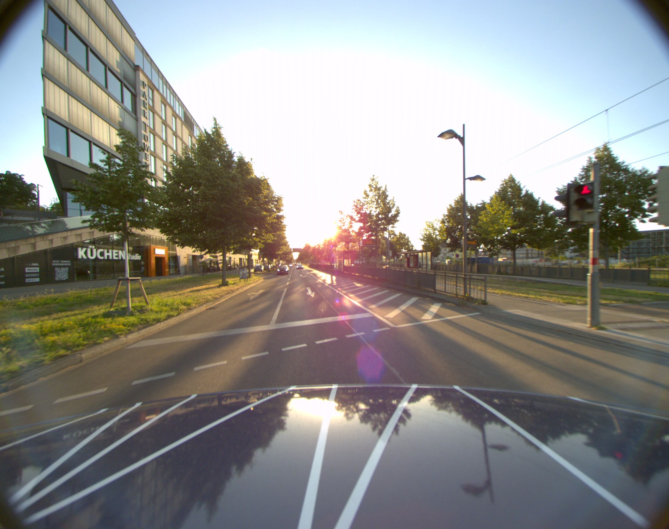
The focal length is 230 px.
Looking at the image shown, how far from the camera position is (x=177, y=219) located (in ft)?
47.4

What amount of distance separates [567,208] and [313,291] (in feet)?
39.1

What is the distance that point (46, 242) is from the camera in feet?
58.7

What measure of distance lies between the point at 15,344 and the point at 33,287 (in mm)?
19177

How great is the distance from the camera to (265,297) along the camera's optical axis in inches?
510

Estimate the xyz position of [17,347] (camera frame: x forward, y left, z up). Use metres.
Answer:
(4.78, 6.47, -1.64)

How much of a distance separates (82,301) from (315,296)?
411 inches

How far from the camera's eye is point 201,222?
53.9ft

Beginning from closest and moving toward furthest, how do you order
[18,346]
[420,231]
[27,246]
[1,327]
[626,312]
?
[18,346] → [1,327] → [626,312] → [27,246] → [420,231]

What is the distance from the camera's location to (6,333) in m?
5.81

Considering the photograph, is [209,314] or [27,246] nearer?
[209,314]

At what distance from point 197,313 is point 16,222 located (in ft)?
76.6

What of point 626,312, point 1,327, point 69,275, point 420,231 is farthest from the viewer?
point 420,231

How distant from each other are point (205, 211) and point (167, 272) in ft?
81.6

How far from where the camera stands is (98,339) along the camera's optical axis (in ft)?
17.4

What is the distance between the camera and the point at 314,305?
967 cm

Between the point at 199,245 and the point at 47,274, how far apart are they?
1335cm

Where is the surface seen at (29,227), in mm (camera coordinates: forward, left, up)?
(19119, 24970, 3215)

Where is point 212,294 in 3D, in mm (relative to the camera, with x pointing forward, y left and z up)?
(13321, 7017, -1521)

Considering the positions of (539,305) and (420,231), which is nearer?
(539,305)

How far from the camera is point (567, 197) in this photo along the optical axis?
206 inches

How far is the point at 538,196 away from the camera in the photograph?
30.4 metres

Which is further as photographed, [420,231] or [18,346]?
[420,231]
